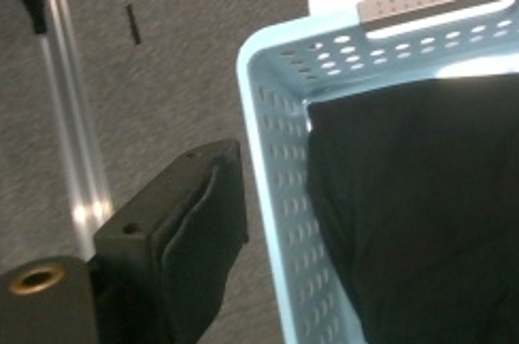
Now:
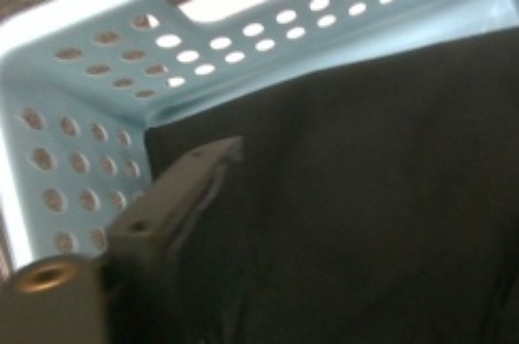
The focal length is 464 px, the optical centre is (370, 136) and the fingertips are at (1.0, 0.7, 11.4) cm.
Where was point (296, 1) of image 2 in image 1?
[438, 32]
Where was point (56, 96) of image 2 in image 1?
[269, 77]
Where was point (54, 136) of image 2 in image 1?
[268, 106]
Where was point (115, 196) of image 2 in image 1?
[291, 149]
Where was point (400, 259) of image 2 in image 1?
[479, 224]
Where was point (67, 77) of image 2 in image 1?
[278, 66]
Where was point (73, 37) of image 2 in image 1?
[297, 44]
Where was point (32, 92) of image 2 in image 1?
[262, 75]
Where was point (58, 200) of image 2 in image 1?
[273, 150]
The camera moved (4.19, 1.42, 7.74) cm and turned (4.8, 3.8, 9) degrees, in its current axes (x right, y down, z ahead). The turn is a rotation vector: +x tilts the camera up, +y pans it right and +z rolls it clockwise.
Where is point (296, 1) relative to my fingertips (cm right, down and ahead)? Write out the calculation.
Same point in image 1: (438, 32)
Lens distortion: small
With the camera's turn undone = (438, 32) rotated by (-4.8, -3.8, -9) degrees = (392, 66)
Parallax in x = 392 - 296 = 96 px
Pixels from centre = 392 - 370 = 22 px
Depth = (focal length · move right - pixels from centre · move ahead) / parallax = (464 · 4.19 - 22 · 7.74) / 96 = (1944.16 - 170.28) / 96 = 1773.88 / 96 = 18.5 cm
Right of the camera = (x - centre x) · depth / focal length = (296 - 370) · 18.5 / 464 = -3.0 cm
Down from the camera = (y - centre y) · depth / focal length = (1 - 136) · 18.5 / 464 = -5.4 cm
From the fingertips = (right, down, depth) - fingertips = (-3.0, -5.4, 18.5) - (1.0, 0.7, 11.4) = (-4.0, -6.1, 7.1) cm
Between the fingers? no
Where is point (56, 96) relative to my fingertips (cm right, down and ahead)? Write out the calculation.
Same point in image 1: (269, 77)
Lens distortion: small
With the camera's turn undone = (269, 77) rotated by (-4.8, -3.8, -9) degrees = (232, 134)
Parallax in x = 232 - 56 = 176 px
Pixels from centre = 232 - 370 = -138 px
Depth = (focal length · move right - pixels from centre · move ahead) / parallax = (464 · 4.19 - (-138) · 7.74) / 176 = (1944.16 - (-1068.12)) / 176 = 3012.28 / 176 = 17.1 cm
Right of the camera = (x - centre x) · depth / focal length = (56 - 370) · 17.1 / 464 = -11.6 cm
Down from the camera = (y - centre y) · depth / focal length = (96 - 136) · 17.1 / 464 = -1.5 cm
From the fingertips = (right, down, depth) - fingertips = (-11.6, -1.5, 17.1) - (1.0, 0.7, 11.4) = (-12.6, -2.2, 5.7) cm
Between the fingers? no
